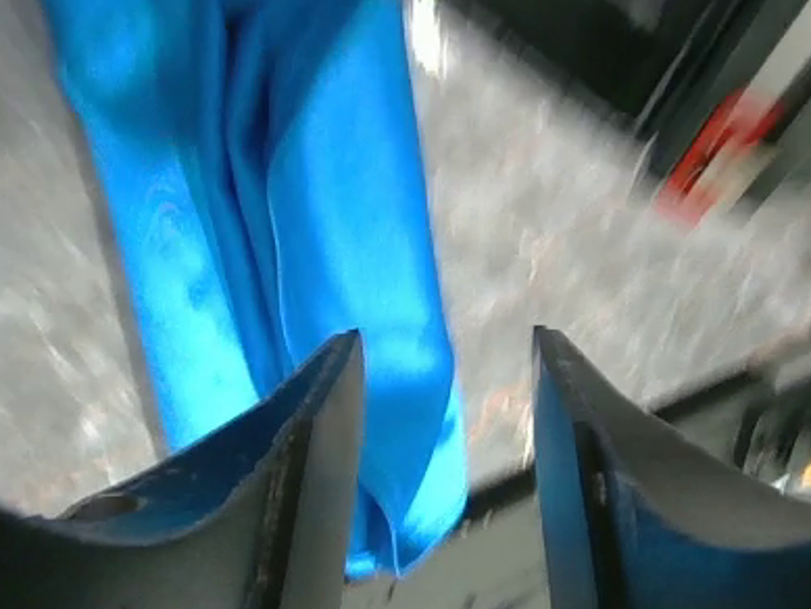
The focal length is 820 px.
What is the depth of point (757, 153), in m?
0.113
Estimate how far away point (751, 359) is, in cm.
42.9
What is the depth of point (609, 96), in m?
0.128
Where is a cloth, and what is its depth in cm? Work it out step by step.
Pixel: (236, 74)
Edges: (99, 174), (416, 124)
Size in pixels = √((416 - 99)² + (174 - 124)²) = 321 px
Actual size ≈ 7.9 cm
Depth = focal length · actual size / size in pixels = 820 · 7.9 / 321 = 20.2 cm
